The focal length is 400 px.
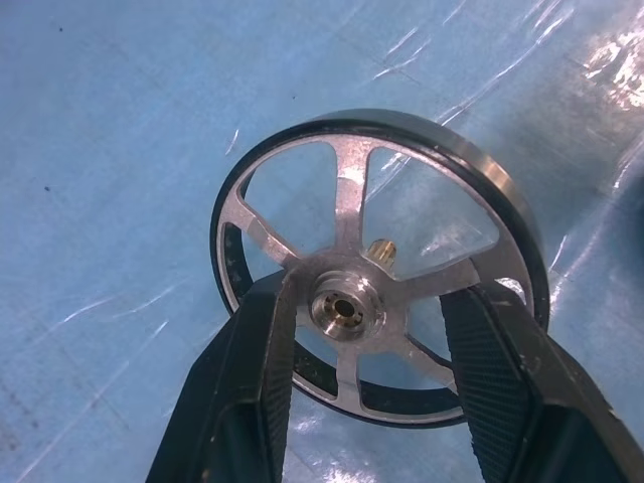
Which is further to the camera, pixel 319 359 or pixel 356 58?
pixel 356 58

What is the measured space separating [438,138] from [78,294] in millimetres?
156

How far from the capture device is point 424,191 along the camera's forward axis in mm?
163

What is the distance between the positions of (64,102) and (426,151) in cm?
20.2

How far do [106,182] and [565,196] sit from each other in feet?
0.643

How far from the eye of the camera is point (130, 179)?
0.179 metres

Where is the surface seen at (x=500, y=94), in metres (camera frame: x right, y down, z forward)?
(0.075, -0.064, 0.167)

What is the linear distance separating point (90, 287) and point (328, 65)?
0.143m

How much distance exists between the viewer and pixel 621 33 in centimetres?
16.6

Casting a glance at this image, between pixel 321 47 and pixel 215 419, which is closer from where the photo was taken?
pixel 215 419

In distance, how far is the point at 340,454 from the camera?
128mm

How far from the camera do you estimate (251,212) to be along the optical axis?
102 mm

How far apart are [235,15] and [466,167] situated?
0.170 m

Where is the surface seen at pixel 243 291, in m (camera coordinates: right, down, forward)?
(-0.027, 0.016, 0.132)

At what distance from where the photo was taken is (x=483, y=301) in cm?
7.9

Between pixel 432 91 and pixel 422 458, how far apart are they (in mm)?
144

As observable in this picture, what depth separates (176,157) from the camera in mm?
180

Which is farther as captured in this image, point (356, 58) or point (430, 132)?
point (356, 58)

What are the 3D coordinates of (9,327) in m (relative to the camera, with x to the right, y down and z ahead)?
(-0.132, 0.035, 0.163)

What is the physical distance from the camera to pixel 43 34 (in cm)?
21.2

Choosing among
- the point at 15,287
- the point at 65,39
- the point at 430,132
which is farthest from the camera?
the point at 65,39

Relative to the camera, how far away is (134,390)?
15.0cm

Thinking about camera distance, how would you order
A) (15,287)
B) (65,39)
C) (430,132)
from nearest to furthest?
(430,132), (15,287), (65,39)
